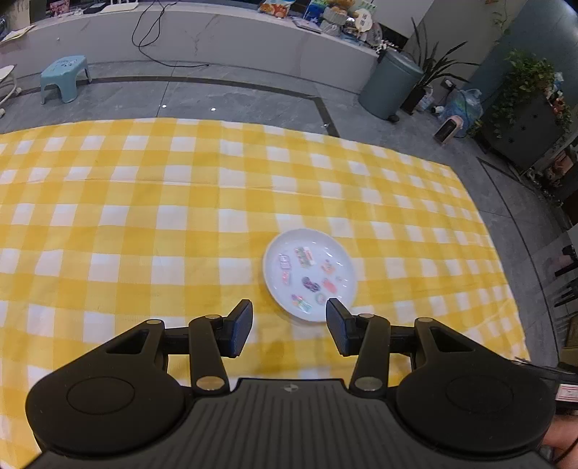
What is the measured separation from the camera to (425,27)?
1.217m

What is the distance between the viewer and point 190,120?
0.329 m

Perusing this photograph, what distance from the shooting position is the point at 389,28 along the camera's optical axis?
1274 mm

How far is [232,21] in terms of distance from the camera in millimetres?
983

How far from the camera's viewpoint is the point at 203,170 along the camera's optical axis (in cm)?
29.0

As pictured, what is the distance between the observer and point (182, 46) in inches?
40.54

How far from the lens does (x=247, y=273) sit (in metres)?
0.248

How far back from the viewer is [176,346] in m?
0.090

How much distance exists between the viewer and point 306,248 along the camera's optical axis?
0.279m

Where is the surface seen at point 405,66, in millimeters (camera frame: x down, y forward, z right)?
(-930, 1118, 607)

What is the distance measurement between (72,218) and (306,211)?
0.261 metres

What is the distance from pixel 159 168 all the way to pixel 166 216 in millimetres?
67

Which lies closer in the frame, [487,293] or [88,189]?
[88,189]

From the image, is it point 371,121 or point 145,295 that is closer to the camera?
point 145,295

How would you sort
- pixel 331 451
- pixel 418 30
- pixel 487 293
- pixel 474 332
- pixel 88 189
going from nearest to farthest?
1. pixel 331 451
2. pixel 88 189
3. pixel 474 332
4. pixel 487 293
5. pixel 418 30

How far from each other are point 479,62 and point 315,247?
242.7 cm

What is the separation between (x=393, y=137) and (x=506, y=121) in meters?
1.586

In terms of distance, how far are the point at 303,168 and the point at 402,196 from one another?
16.9 cm

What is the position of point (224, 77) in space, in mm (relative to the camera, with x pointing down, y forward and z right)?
(-814, 1134, -332)

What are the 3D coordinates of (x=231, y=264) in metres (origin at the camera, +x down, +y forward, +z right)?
(0.021, 0.247, -0.055)

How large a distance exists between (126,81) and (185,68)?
31.3 centimetres

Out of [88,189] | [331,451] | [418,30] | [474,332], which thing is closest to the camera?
[331,451]

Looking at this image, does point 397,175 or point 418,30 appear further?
point 418,30
